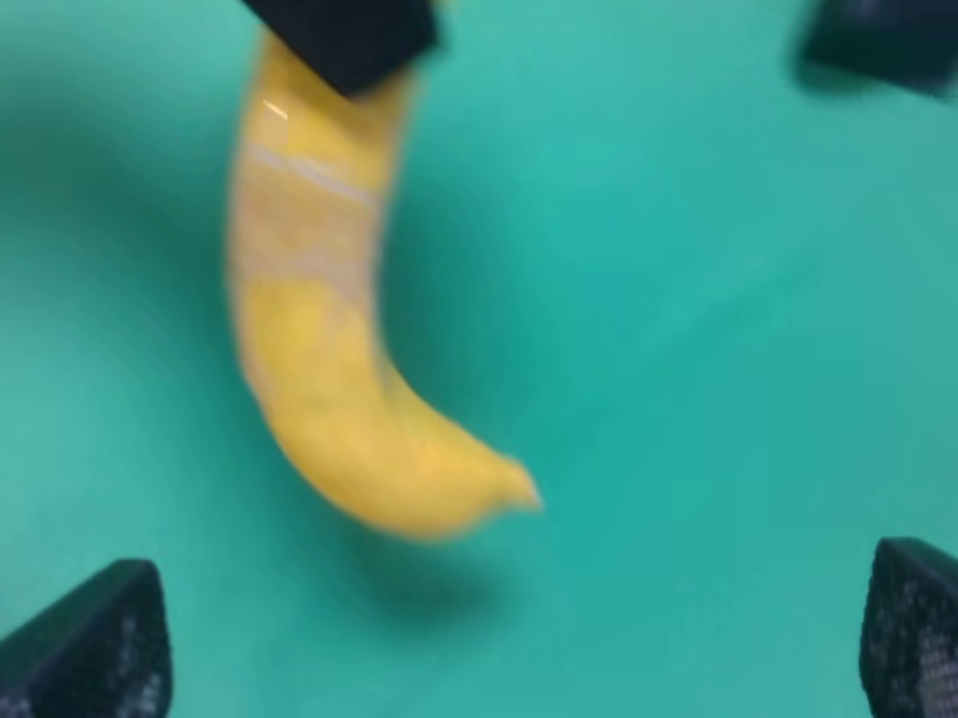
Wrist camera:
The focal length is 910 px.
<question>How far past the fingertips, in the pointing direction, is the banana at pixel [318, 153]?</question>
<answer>Roughly 87 mm ahead of the tips.</answer>
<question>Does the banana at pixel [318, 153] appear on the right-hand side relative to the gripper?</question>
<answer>nope</answer>
